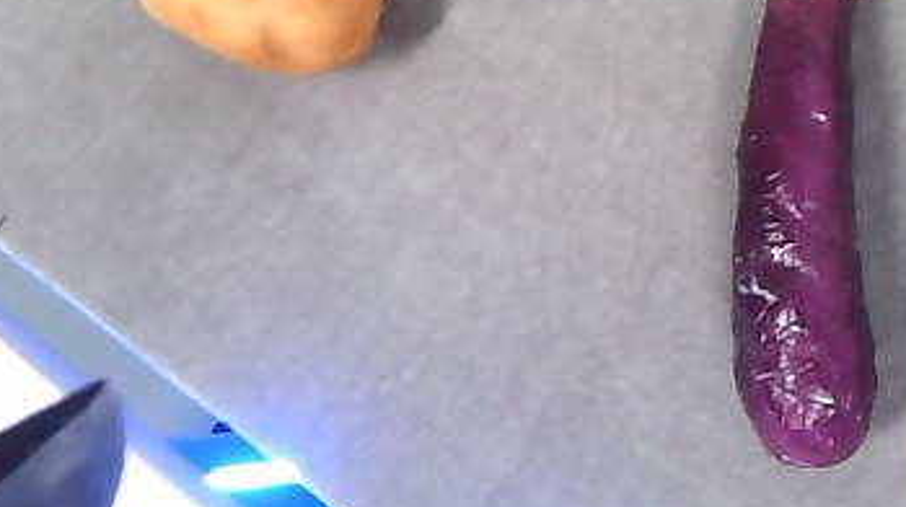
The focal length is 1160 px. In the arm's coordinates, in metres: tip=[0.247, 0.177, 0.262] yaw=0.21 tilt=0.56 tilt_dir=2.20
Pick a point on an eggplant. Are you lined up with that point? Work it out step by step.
Eggplant: pixel (803, 203)
Spot straight below the gripper: (725, 372)
Gap right in the picture ≈ 0.026 m
Gap up in the picture ≈ 0.051 m
Picture right, in the arm's axes = (cos(yaw), sin(yaw)) = (cos(0.21), sin(0.21)) = (0.978, 0.208)
Picture up, in the arm's axes = (-sin(yaw), cos(yaw)) = (-0.208, 0.978)
Move = gap right × picture right + gap up × picture up = 0.026 × (0.978, 0.208) + 0.051 × (-0.208, 0.978) = (0.015, 0.055) m
Goal = tip + move = (0.247, 0.177) + (0.015, 0.055) = (0.262, 0.232) m
Distance to move = √(0.015² + 0.055²) = 0.057 m
Lined up (within 0.02 m)? 0.057 ≥ 0.02, so no
